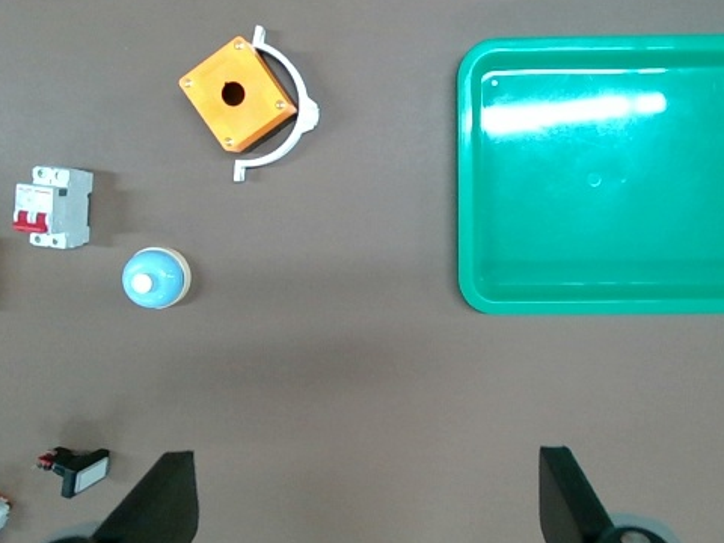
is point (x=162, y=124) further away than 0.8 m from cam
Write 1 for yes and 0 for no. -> 0
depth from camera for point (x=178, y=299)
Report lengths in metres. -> approximately 0.626 m
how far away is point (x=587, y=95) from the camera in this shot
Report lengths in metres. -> approximately 0.546 m
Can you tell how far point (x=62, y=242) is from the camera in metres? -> approximately 0.588 m
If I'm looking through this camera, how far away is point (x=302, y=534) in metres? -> approximately 0.656 m
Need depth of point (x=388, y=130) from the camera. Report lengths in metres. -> approximately 0.576 m
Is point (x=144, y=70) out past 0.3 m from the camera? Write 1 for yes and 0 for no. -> 1
